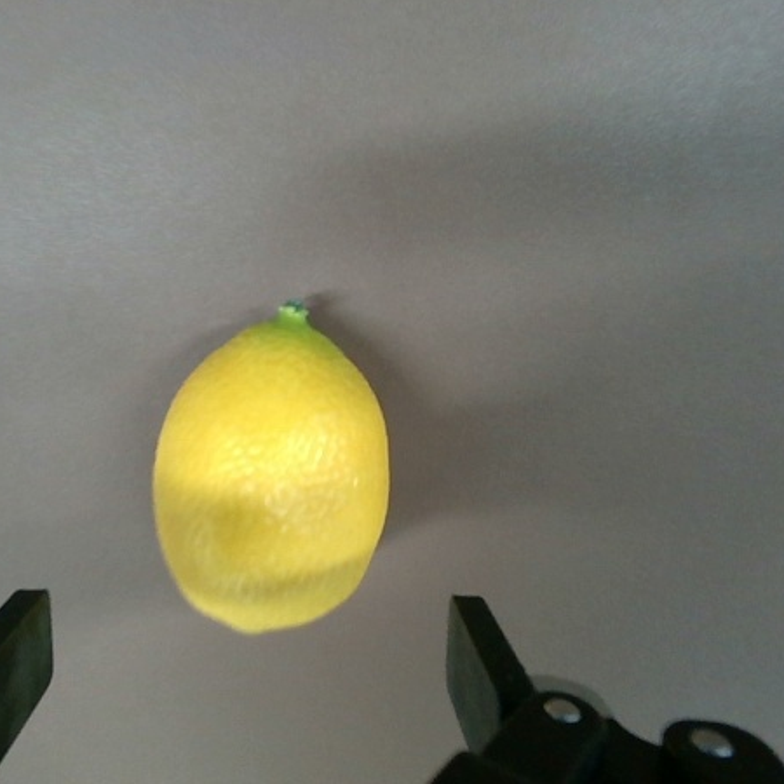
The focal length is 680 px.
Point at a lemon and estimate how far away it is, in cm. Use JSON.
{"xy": [270, 478], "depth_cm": 16.4}
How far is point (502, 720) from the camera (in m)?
0.112
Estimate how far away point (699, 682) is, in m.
0.236
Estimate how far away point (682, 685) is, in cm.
23.7
